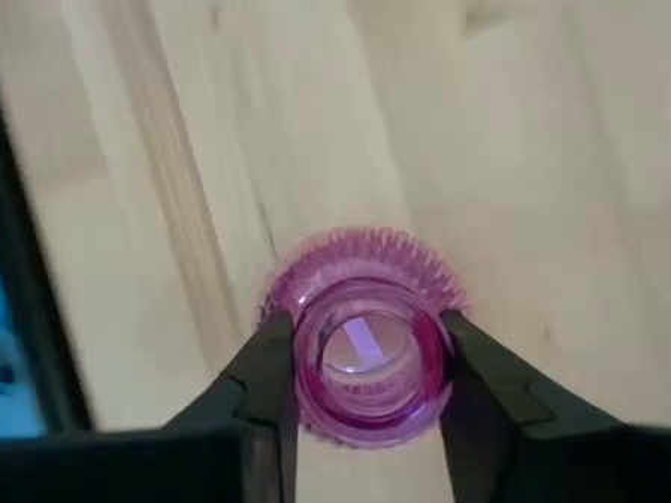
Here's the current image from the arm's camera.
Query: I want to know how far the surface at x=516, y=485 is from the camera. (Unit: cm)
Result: 6.1
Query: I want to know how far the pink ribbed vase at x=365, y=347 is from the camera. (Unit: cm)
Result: 10.3
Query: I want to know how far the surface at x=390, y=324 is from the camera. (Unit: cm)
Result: 10.6
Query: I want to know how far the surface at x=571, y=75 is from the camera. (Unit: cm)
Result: 22.4
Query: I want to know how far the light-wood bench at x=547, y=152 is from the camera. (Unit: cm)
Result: 22.7
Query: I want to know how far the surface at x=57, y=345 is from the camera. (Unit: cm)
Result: 25.8
